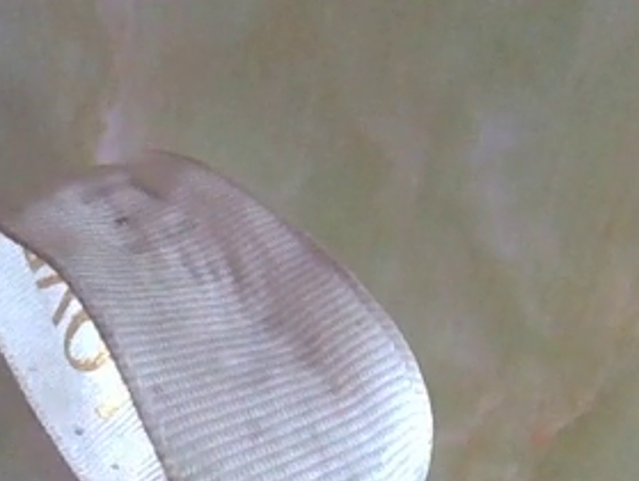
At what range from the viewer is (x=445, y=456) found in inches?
4.96

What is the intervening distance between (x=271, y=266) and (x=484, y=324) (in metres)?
0.041

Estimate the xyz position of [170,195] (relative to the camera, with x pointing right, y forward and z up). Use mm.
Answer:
(-15, 89, 4)

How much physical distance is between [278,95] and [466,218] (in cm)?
2.7

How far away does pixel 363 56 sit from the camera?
104mm

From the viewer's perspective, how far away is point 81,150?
127mm

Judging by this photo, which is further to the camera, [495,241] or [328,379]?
[495,241]

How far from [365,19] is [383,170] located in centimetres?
1.8

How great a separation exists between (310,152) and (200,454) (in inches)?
1.93

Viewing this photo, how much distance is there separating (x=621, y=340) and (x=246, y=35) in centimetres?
5.9

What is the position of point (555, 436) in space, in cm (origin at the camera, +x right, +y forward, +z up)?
(3.2, 11.7, -2.6)

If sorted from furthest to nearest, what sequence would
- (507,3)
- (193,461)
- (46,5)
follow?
(46,5)
(507,3)
(193,461)

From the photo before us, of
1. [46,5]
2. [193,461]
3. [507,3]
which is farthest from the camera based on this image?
[46,5]

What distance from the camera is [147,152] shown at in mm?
123

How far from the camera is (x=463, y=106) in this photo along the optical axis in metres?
0.102

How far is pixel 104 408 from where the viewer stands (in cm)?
11.8

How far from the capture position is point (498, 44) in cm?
9.7

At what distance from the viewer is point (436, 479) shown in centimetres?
12.9

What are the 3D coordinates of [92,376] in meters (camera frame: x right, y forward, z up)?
(-0.029, 0.116, -0.018)

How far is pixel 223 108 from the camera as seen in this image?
0.377ft

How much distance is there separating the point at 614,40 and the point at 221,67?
4.7 cm
